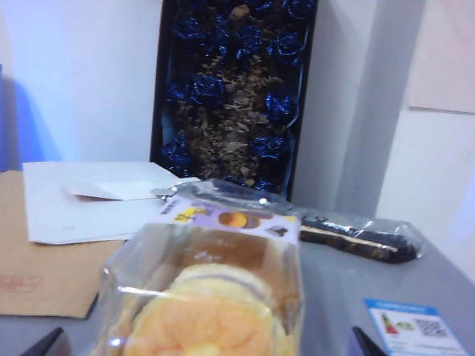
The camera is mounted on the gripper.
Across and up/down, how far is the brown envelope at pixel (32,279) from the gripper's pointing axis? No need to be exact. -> Shift 11cm left and 7cm down.
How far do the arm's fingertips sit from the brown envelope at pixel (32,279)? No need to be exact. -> Estimated at 15cm.
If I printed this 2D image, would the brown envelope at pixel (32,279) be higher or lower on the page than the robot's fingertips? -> The brown envelope at pixel (32,279) is higher in the 2D image.
